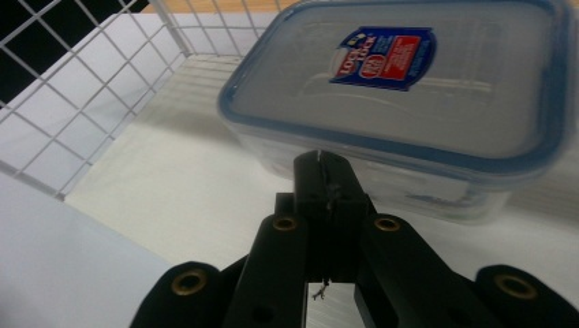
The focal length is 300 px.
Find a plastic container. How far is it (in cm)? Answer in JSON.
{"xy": [402, 88], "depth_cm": 10.0}
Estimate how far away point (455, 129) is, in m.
0.085
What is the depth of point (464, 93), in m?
0.090
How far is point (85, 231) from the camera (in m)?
0.204
